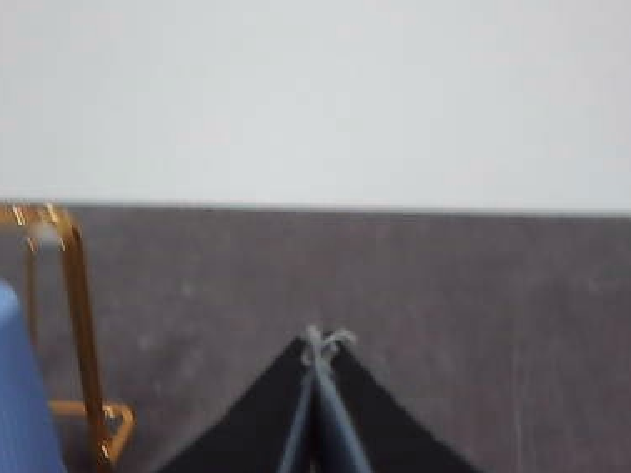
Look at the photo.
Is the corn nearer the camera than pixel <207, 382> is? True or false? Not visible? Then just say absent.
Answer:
absent
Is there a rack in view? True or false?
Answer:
True.
